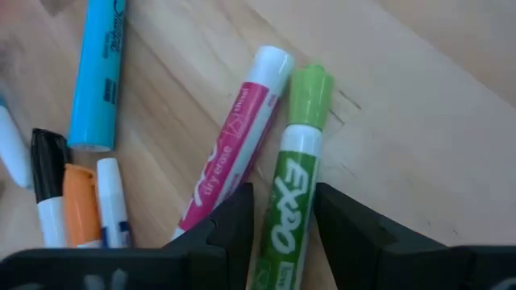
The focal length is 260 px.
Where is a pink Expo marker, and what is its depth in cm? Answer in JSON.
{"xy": [230, 159], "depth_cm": 10.2}
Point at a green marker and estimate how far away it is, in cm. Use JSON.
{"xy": [278, 273], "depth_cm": 9.2}
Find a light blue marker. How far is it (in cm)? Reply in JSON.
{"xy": [95, 100], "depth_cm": 12.0}
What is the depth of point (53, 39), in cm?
15.1
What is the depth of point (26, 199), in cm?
13.0
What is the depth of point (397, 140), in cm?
11.1
